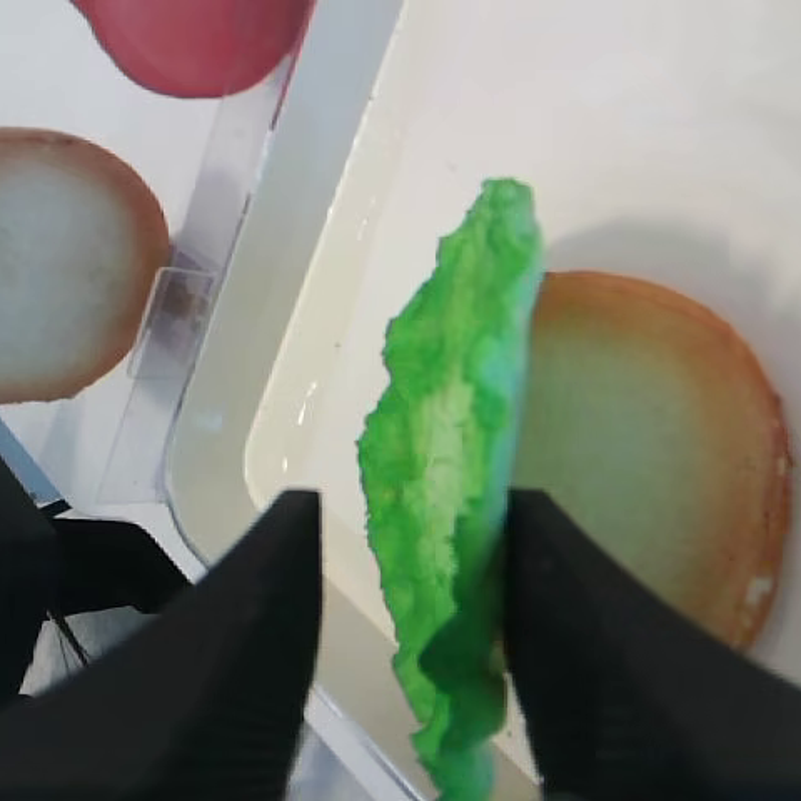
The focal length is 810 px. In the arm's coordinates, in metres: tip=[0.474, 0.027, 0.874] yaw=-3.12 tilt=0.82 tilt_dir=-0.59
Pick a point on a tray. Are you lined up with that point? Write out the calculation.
Tray: pixel (730, 151)
Going straight down, the gripper lands at: (410, 542)
Error right in the picture ≈ 0.018 m
Error up in the picture ≈ 0.079 m
Picture right, in the arm's axes = (cos(yaw), sin(yaw)) = (cos(-3.12), sin(-3.12)) = (-1.000, -0.022)
Picture up, in the arm's axes = (-sin(yaw), cos(yaw)) = (0.022, -1.000)
Move = error right × picture right + error up × picture up = 0.018 × (-1.000, -0.022) + 0.079 × (0.022, -1.000) = (-0.016, -0.079) m
New position = tip + move = (0.474, 0.027) + (-0.016, -0.079) = (0.458, -0.052) m
Length of the move = √((-0.016)² + (-0.079)²) = 0.081 m
Lined up (within 0.02 m)? 0.081 ≥ 0.02, so no
